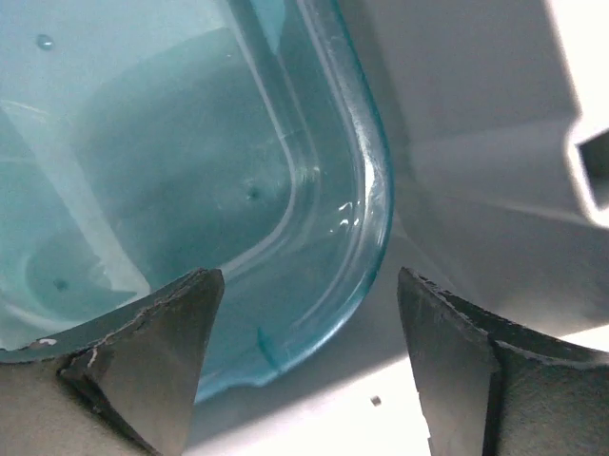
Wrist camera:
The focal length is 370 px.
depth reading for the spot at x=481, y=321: 0.09 meters
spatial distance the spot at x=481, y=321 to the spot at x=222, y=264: 0.16 meters
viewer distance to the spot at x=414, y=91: 0.11 meters
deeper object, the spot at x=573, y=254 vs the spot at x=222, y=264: the spot at x=222, y=264
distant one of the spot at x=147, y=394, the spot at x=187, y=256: the spot at x=187, y=256
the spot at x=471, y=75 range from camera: 0.08 meters
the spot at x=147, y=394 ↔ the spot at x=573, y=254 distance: 0.10 meters
